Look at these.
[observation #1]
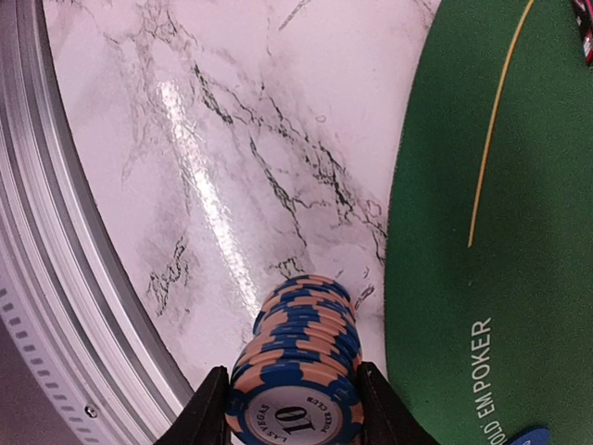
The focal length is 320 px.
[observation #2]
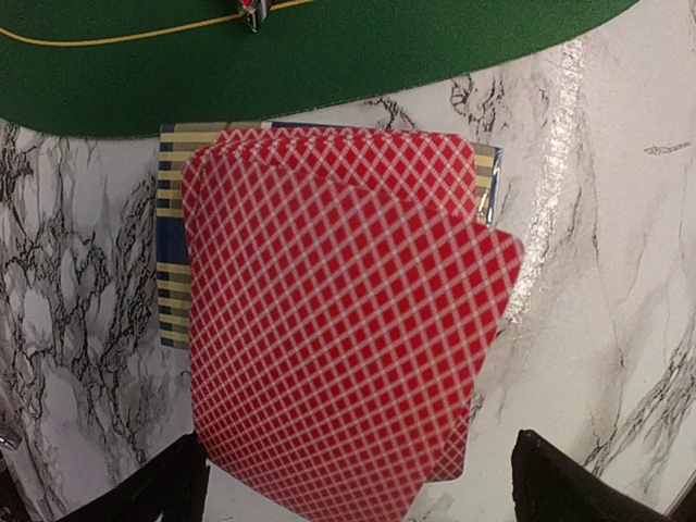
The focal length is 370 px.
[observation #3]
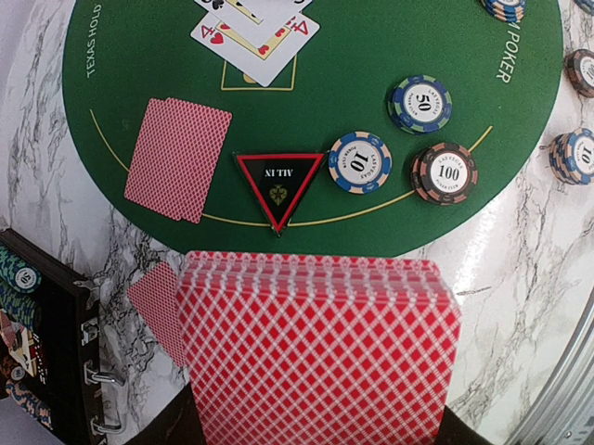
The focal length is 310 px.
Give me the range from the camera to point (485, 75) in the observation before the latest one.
9.7 cm.
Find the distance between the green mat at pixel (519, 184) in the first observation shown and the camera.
11.4 cm.
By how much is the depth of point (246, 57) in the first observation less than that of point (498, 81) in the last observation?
6.4 cm.
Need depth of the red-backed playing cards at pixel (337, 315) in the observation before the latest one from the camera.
6.6 cm.
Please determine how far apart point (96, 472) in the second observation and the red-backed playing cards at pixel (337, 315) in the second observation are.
18.4 cm.
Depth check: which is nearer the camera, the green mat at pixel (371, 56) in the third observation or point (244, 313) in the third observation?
Point (244, 313) in the third observation.
